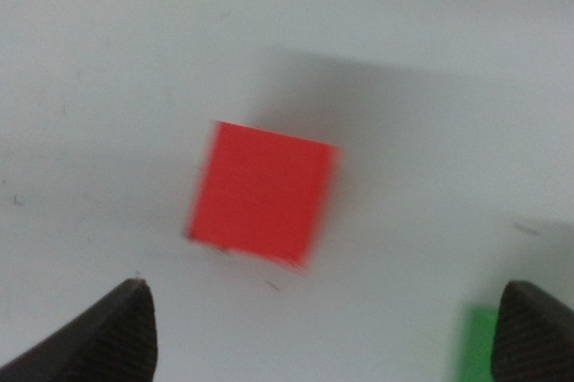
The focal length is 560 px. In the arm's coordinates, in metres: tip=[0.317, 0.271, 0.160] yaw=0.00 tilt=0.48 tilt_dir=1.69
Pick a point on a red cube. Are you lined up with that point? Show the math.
Red cube: pixel (261, 196)
Going straight down, the gripper lands at: (326, 279)
Error right in the picture: about -0.020 m
Error up in the picture: about 0.032 m
Picture right, in the arm's axes = (cos(yaw), sin(yaw)) = (cos(0.00), sin(0.00)) = (1.000, 0.000)
Picture up, in the arm's axes = (-sin(yaw), cos(yaw)) = (0.000, 1.000)
Move = error right * picture right + error up * picture up = -0.020 * (1.000, 0.000) + 0.032 * (0.000, 1.000) = (-0.020, 0.032) m
New position = tip + move = (0.317, 0.271) + (-0.020, 0.032) = (0.297, 0.303) m
Distance to move = sqrt((-0.020)^2 + 0.032^2) = 0.038 m
Lined up (within 0.02 m)? 0.038 >= 0.02, so no
